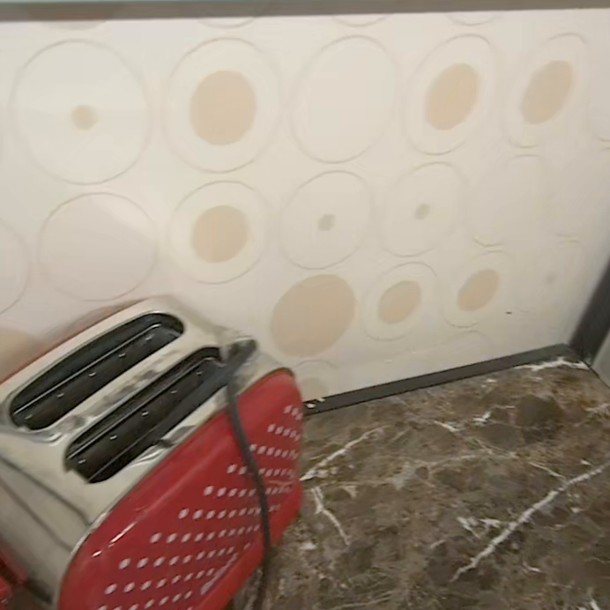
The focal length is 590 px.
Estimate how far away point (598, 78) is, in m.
0.607
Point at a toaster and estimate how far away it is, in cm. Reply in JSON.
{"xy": [97, 484], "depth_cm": 36.7}
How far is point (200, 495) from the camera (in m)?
0.399
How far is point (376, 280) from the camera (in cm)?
67.2
